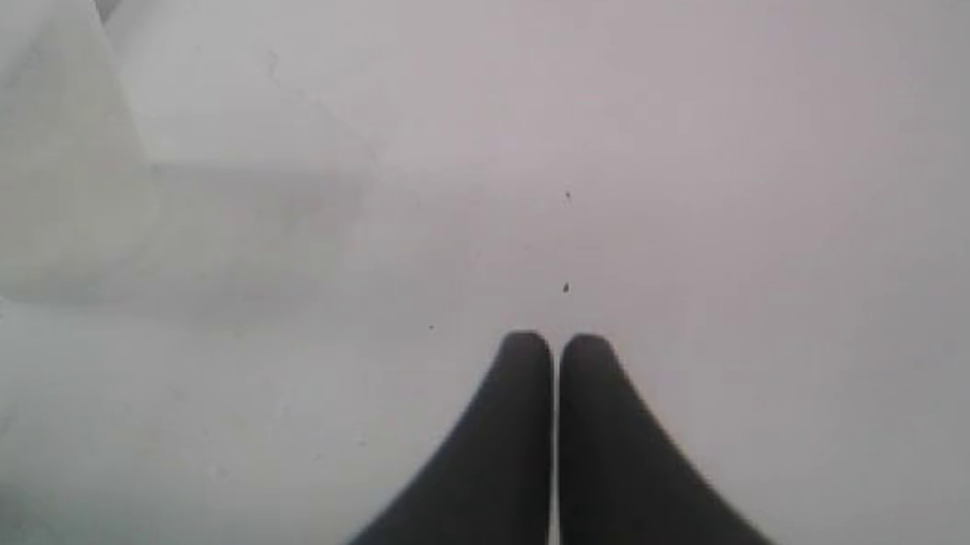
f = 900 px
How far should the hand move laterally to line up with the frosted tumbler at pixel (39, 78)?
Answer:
Left 166 millimetres
